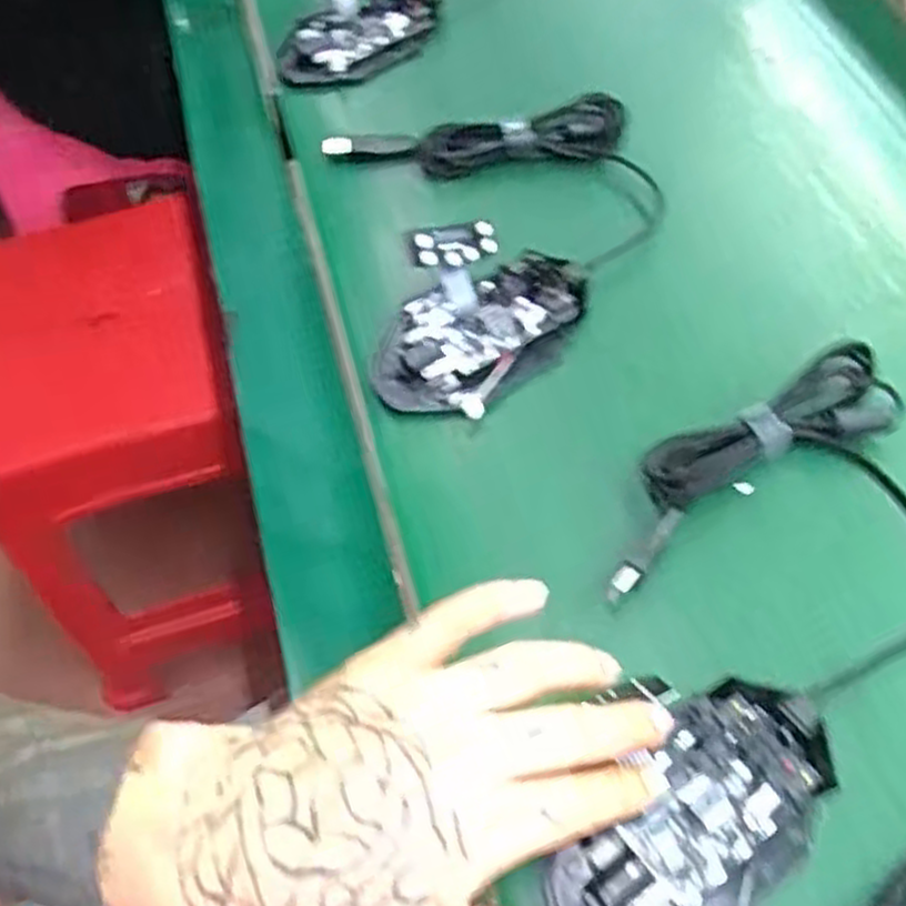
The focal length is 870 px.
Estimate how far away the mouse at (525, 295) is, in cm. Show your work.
Opposite edges: (328, 157), (612, 96)
Actual size ≈ 15.2 cm
Apparent size = √((612 - 328)² + (157 - 96)²) = 290 px
Distance from the camera = focal length × actual size / apparent size = 870 × 15.2 / 290 = 45.6 cm
